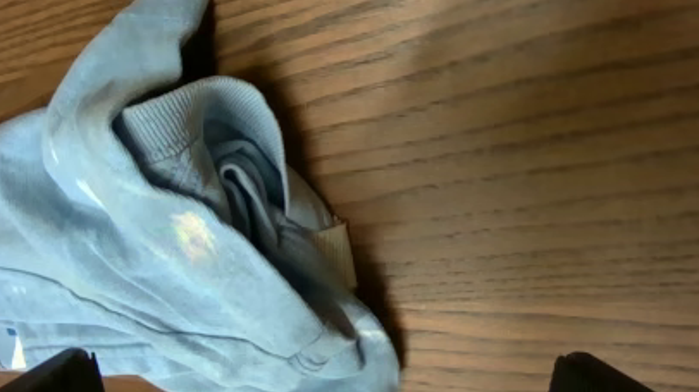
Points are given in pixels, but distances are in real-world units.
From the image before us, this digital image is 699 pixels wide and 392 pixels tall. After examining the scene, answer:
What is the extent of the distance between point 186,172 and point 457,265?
0.104 m

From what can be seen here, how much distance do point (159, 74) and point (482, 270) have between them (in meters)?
0.136

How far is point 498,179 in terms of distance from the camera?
19.2 centimetres

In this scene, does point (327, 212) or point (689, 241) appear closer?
point (689, 241)

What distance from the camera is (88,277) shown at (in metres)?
0.240

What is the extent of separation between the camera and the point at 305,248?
20.6 centimetres

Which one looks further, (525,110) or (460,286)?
(460,286)

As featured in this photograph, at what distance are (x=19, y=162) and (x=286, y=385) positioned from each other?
15.3cm

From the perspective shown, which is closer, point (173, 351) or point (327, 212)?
point (327, 212)

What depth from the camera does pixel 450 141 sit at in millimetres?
191

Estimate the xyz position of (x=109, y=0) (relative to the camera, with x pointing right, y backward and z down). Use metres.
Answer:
(-0.094, -0.211, -0.076)

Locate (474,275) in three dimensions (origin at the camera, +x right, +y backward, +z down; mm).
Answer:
(46, -210, 29)

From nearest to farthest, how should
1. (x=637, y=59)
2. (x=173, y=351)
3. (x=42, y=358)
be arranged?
(x=637, y=59) → (x=173, y=351) → (x=42, y=358)

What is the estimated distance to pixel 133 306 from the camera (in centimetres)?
24.4

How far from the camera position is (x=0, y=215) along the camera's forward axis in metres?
0.255

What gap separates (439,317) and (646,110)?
0.105 metres

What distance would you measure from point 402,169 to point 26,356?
0.797ft

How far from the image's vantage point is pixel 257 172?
7.74 inches

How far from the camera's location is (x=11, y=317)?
0.290 meters

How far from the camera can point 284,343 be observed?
20.9 centimetres

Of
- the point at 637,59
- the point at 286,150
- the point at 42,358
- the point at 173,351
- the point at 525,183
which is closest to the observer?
the point at 637,59

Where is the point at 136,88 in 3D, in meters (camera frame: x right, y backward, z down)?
(-0.072, -0.186, -0.037)

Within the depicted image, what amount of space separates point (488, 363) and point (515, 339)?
1.7 cm
